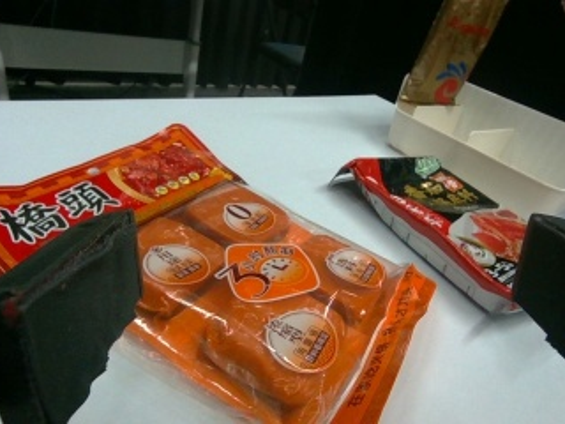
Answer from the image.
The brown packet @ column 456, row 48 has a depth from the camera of 445 millimeters.
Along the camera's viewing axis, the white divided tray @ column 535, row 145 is 481 millimeters out.
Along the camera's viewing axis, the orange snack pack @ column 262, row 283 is 210 millimeters out.
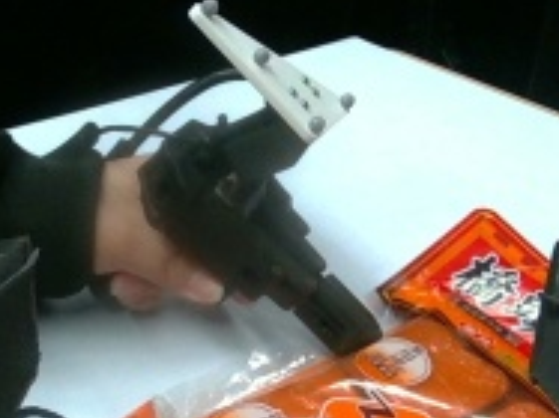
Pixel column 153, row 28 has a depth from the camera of 1270 millimeters.
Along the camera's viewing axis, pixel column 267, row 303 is 376 millimeters out.
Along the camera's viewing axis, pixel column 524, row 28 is 1564 millimeters out.
